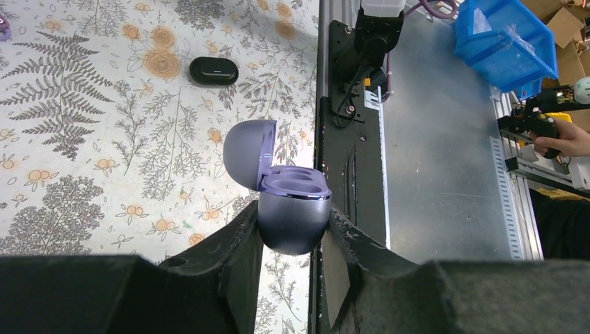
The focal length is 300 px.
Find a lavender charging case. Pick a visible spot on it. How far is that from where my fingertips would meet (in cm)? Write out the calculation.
Where the fingertips would meet: pixel (292, 208), depth ≈ 14.9 cm
Lavender charging case: pixel (296, 194), depth ≈ 10.6 cm
Forward = object depth - fingertip depth = 10.6 - 14.9 = -4.3 cm
Right of the fingertips ≈ 0.2 cm
Down from the fingertips ≈ -1.0 cm
Distance = √(forward² + right² + down²) = √((-4.3)² + 0.2² + (-1.0)²) = 4.4 cm
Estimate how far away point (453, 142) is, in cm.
63.6
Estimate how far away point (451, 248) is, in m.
0.55
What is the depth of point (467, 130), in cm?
67.0
